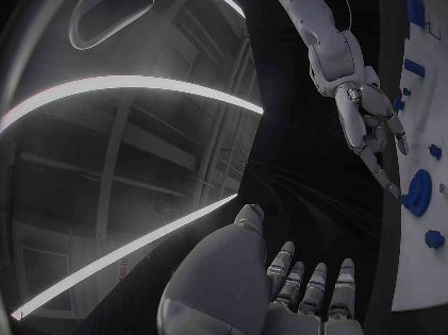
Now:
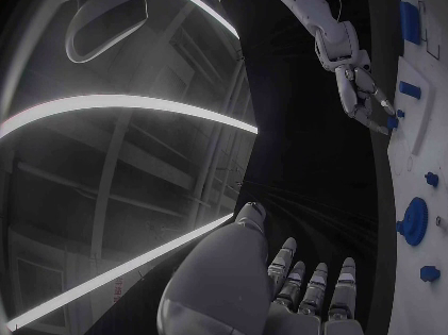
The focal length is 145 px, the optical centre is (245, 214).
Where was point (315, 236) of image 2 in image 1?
[319, 217]
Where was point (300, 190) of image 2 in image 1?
[305, 171]
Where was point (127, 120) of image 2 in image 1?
[130, 101]
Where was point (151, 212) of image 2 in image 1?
[155, 192]
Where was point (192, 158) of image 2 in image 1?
[196, 139]
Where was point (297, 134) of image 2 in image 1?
[303, 115]
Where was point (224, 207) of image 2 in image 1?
[227, 188]
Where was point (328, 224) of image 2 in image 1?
[332, 206]
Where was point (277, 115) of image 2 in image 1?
[283, 95]
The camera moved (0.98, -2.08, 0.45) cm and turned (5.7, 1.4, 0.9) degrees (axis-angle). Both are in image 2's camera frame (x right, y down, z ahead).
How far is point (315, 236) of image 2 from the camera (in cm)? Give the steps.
In image 1: (319, 217)
Lens distortion: too large to triangulate
Estimated depth ~ 94.3 cm
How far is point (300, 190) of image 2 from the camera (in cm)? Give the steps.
In image 1: (305, 171)
Lens distortion: too large to triangulate
Estimated depth ~ 124.1 cm
